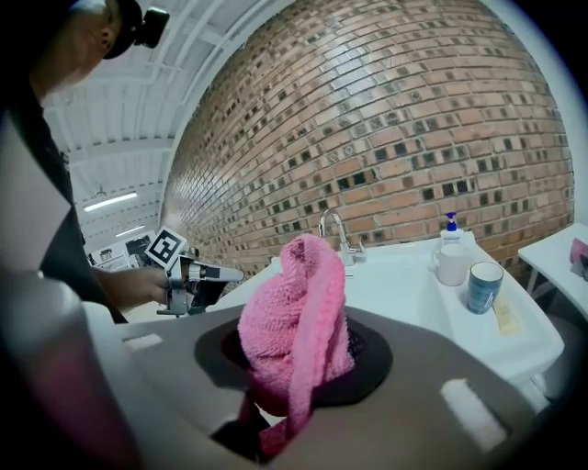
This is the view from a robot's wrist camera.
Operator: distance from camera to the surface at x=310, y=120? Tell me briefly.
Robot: 51.4 centimetres from the camera.
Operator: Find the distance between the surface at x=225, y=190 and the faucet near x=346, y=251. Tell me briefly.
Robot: approx 96.4 centimetres
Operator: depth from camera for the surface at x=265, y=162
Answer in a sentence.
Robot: It's roughly 71.4 centimetres from the lens.
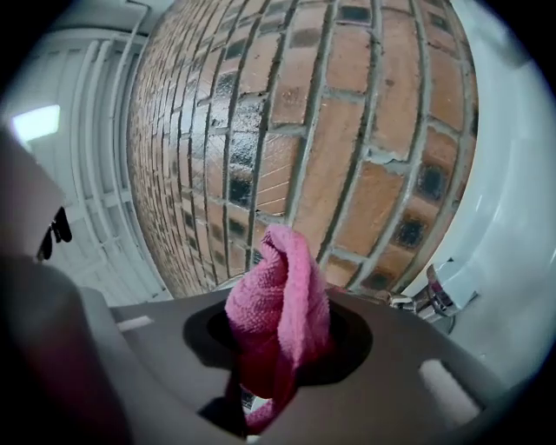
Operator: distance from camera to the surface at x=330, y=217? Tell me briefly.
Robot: 15.4 centimetres from the camera.
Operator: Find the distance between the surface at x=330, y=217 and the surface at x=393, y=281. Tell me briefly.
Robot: approx 13.1 centimetres
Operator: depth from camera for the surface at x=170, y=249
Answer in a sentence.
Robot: It's roughly 50.2 centimetres from the lens.
